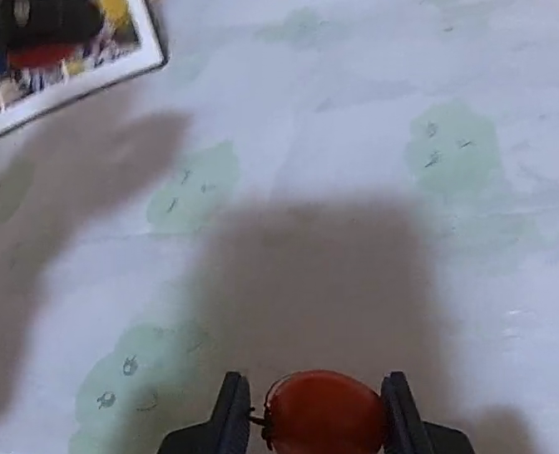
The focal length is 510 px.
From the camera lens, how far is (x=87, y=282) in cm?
22.2

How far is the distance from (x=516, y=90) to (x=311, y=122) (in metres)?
0.112

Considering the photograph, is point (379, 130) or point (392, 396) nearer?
point (392, 396)

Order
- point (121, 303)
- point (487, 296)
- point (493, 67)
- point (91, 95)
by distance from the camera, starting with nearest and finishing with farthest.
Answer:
point (487, 296) → point (121, 303) → point (493, 67) → point (91, 95)

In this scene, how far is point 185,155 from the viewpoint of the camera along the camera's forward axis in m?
0.278

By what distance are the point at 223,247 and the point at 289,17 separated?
0.253 m

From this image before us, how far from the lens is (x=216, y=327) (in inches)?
7.23

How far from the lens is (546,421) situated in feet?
0.406

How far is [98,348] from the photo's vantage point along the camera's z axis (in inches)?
7.54

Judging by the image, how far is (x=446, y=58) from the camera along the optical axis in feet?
0.937

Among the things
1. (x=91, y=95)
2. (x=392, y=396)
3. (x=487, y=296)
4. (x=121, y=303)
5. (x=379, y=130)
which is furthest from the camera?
(x=91, y=95)

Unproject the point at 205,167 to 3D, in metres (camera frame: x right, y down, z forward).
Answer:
(-0.038, -0.031, 0.263)

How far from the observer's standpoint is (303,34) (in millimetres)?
358

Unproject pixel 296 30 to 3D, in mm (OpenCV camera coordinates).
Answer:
(11, -149, 368)

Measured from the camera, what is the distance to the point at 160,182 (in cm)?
26.4

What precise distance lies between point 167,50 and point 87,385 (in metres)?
0.314

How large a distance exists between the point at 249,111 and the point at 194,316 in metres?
0.145

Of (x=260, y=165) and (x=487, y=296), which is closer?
(x=487, y=296)

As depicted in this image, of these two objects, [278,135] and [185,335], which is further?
[278,135]

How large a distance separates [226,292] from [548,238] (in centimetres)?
12.4

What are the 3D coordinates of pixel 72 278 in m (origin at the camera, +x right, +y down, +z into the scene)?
(-0.098, 0.023, 0.227)

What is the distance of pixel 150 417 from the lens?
0.532 feet

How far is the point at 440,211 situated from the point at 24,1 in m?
0.165
